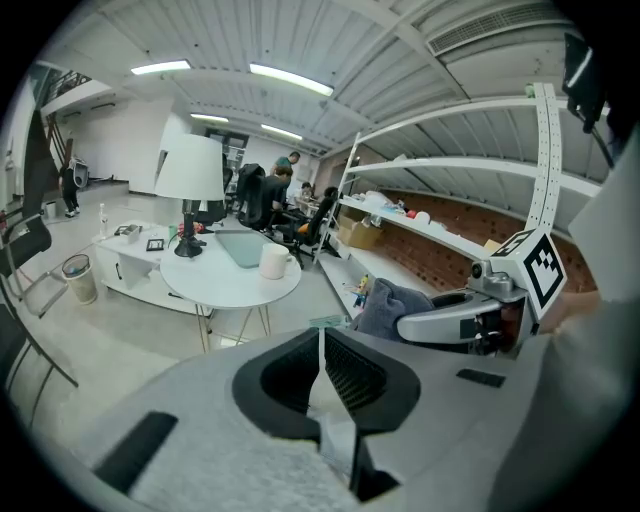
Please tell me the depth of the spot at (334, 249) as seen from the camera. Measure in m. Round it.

The distance between the lens and the spot at (334, 249) is 2.90m.

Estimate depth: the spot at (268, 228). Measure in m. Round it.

From the viewpoint of this photo, the spot at (268, 228) is 2.15m away.

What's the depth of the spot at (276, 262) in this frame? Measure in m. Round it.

The estimated depth of the spot at (276, 262) from the camera is 0.44m.

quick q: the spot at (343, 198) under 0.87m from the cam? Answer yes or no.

No.

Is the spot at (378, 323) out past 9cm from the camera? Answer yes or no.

Yes.

